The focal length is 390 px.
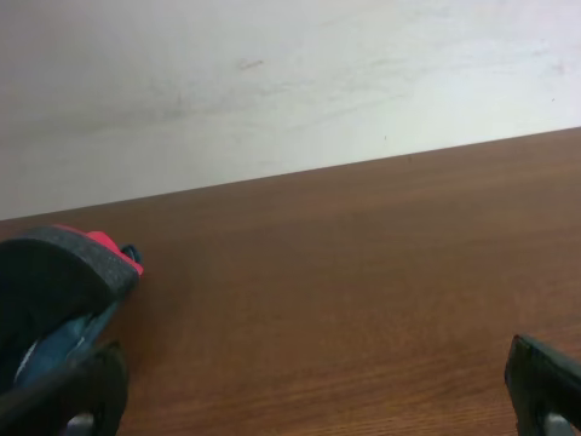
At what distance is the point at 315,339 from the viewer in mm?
323

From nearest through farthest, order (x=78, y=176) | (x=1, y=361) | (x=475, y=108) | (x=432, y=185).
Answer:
1. (x=1, y=361)
2. (x=432, y=185)
3. (x=475, y=108)
4. (x=78, y=176)

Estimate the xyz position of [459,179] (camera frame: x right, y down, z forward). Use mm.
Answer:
(229, -52, 518)

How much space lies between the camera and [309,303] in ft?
1.191

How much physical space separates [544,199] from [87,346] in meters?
0.503

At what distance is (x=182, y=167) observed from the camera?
2.054 ft

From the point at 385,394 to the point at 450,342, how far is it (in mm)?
69

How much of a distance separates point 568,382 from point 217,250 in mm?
427

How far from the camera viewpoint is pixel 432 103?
22.80 inches

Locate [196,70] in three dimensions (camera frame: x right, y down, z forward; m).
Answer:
(-0.129, -0.204, 0.555)

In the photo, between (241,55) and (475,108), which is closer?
(241,55)

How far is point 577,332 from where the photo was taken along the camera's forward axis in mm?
278

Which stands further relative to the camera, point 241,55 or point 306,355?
point 241,55

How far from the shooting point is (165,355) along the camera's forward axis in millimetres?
340

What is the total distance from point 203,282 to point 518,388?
364 millimetres

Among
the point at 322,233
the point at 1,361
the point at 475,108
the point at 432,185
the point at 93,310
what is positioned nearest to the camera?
the point at 1,361

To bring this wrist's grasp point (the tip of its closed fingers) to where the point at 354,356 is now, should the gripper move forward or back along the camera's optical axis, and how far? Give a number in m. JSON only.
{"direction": "forward", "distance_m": 0.206}

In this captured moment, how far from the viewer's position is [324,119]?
58.9 centimetres

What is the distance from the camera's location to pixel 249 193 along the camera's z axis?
593mm

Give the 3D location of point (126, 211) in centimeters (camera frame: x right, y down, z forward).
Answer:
(-24.7, -1.0, 61.3)

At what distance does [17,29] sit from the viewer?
0.531m

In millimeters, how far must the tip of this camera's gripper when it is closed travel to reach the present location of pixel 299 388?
211

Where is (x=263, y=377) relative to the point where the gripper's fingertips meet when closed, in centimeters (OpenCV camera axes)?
(-2.7, 8.7, 20.6)

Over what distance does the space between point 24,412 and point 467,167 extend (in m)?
0.569

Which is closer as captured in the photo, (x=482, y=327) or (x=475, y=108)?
(x=482, y=327)

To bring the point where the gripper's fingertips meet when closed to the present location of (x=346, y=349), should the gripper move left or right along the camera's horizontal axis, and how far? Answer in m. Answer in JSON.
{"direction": "right", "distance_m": 0.039}

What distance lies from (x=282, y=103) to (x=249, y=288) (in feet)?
0.985
